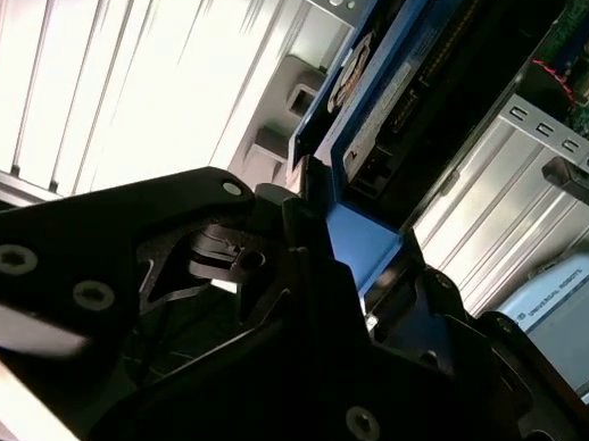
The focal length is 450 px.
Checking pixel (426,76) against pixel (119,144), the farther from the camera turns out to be pixel (119,144).
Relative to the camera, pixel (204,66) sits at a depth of forty-three centimetres.
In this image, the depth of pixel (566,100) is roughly twenty-eight centimetres.
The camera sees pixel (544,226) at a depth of fifty-one centimetres.
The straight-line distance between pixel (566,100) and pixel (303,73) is twenty-three centimetres.
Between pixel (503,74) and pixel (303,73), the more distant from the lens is pixel (303,73).
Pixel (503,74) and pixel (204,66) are thirty-seven centimetres apart.
